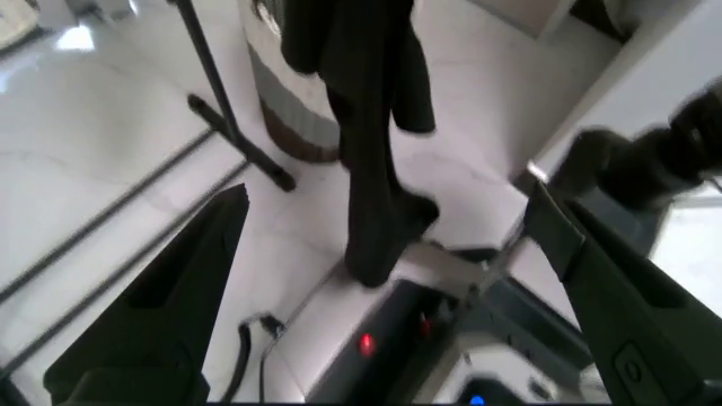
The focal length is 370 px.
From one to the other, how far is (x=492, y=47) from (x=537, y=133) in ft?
1.163

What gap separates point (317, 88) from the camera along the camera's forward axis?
0.609 meters

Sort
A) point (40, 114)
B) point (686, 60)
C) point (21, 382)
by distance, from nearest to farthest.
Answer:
point (686, 60) < point (21, 382) < point (40, 114)

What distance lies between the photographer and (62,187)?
91.5 cm

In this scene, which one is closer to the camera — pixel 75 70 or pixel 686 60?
pixel 686 60

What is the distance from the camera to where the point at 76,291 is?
0.819 metres

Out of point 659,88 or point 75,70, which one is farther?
point 75,70

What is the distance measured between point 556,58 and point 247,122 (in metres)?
1.056

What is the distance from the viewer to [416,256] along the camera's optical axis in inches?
25.98

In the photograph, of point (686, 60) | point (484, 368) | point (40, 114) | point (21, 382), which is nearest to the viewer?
point (484, 368)

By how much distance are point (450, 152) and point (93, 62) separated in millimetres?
1090

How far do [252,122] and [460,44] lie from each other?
0.744 m

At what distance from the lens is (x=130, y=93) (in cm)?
104.3

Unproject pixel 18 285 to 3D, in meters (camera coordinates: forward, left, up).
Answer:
(0.811, 0.761, -0.181)

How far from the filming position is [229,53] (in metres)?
1.134

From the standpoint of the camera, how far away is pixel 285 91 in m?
0.699

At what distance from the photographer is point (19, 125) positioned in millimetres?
971

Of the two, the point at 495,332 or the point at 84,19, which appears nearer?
the point at 495,332

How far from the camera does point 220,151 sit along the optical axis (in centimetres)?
99.2

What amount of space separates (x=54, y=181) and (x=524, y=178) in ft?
4.002

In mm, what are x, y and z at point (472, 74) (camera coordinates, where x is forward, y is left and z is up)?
(1179, -371, 422)

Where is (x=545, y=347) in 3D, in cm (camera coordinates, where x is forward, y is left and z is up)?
(40.2, -20.8, -15.9)

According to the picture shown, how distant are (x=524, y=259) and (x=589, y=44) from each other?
1.267 meters
